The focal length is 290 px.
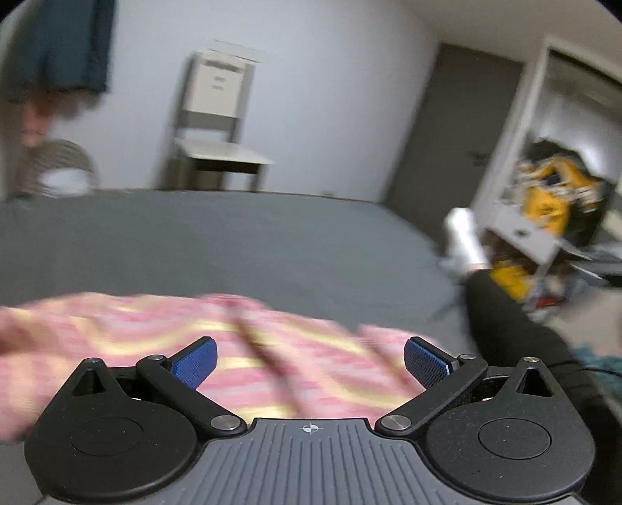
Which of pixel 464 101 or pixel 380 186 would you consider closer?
pixel 464 101

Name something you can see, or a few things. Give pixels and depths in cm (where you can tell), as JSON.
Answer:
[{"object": "grey bed", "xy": [233, 241], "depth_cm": 47.9}, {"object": "cream chair", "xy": [218, 120], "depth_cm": 146.0}, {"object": "dark grey door", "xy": [455, 128], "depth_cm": 213.4}, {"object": "pink garment", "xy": [128, 330], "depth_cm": 24.2}, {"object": "open closet", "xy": [551, 186], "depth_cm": 139.5}, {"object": "dark teal coat", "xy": [58, 42]}]

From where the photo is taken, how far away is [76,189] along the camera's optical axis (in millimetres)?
903

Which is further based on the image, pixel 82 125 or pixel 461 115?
pixel 461 115

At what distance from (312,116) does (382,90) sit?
30.93 inches

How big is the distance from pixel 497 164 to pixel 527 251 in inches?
26.84

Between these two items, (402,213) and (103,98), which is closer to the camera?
(103,98)

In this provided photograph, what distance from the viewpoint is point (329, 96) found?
1859 millimetres

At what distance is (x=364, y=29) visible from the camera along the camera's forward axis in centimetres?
163.5

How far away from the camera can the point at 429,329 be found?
45.2 cm

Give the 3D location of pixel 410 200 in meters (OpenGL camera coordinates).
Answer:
(0.925, 0.645, -2.574)

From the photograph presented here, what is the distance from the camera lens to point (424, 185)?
2.451m

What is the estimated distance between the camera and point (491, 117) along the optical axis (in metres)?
1.865

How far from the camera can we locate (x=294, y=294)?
41.4cm

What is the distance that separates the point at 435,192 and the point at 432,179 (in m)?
0.118

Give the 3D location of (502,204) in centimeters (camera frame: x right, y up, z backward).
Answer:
(132.6, 45.3, -168.4)

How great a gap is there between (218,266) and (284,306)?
0.374ft

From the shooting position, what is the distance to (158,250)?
38.6 centimetres
